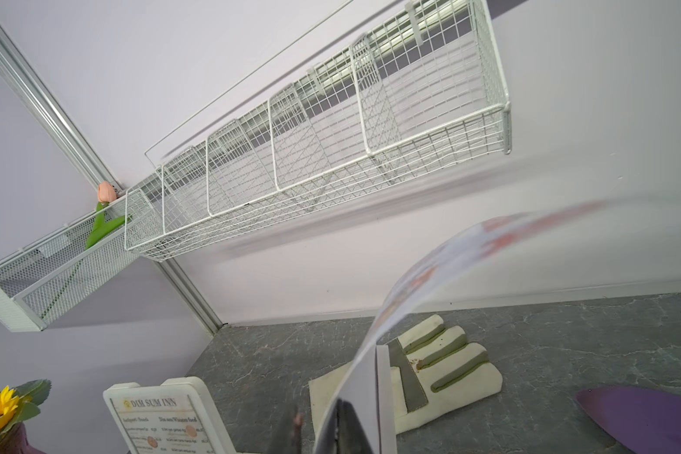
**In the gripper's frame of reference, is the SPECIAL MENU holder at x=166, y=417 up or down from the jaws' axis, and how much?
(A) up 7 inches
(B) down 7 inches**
B

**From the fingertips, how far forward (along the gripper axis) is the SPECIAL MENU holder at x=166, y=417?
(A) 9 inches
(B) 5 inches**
B

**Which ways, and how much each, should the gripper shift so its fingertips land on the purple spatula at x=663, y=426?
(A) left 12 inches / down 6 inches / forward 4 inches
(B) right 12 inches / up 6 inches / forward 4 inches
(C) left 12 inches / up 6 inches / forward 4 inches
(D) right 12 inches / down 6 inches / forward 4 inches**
D

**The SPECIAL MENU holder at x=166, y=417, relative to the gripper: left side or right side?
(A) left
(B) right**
A

